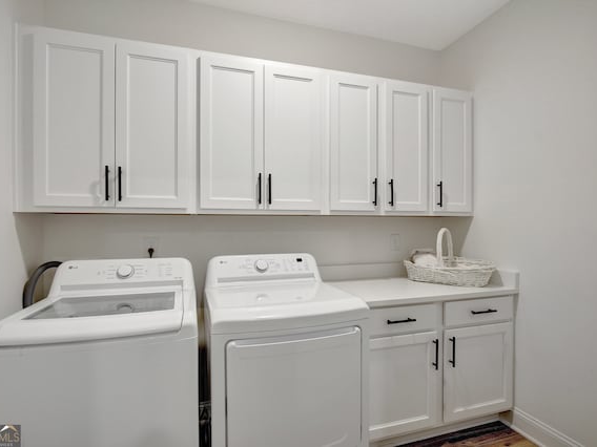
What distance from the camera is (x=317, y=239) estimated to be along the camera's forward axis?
2.23 meters

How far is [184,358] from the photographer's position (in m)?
1.11

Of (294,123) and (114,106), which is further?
(294,123)

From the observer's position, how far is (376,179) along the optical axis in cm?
202

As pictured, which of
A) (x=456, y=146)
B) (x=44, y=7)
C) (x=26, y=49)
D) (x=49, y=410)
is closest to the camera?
(x=49, y=410)

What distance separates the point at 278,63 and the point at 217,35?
56 centimetres

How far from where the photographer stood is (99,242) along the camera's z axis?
5.90 feet

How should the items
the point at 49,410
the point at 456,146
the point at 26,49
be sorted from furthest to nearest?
the point at 456,146 > the point at 26,49 > the point at 49,410

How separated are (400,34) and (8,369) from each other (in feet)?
9.49

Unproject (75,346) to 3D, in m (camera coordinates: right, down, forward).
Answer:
(-0.75, 0.41, 1.01)

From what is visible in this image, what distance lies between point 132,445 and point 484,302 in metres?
1.92

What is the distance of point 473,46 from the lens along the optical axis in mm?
2288

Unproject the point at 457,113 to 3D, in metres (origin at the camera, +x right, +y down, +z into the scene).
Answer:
(1.13, -0.79, 2.23)

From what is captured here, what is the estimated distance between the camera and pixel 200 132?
1.66 m

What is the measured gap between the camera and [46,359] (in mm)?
982

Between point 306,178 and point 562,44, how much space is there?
1578 millimetres

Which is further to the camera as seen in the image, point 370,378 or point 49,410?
point 370,378

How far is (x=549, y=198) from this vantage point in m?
1.79

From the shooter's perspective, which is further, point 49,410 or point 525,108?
point 525,108

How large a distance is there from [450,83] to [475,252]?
1.35 metres

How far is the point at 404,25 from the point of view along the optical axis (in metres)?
2.23

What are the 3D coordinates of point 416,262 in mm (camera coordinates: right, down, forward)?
(836, 280, 2209)

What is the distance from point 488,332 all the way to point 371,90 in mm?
1662
